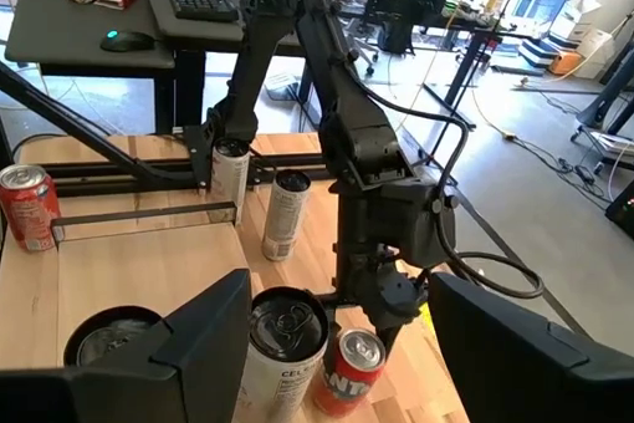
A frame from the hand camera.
camera-to-slim can at <290, 181> distance - 61 centimeters.
camera-to-white can at <229, 152> distance - 63 centimeters.
camera-to-red can at <25, 185> distance - 53 centimeters.
the red can at <25, 185> size along longest axis - 13 centimeters.
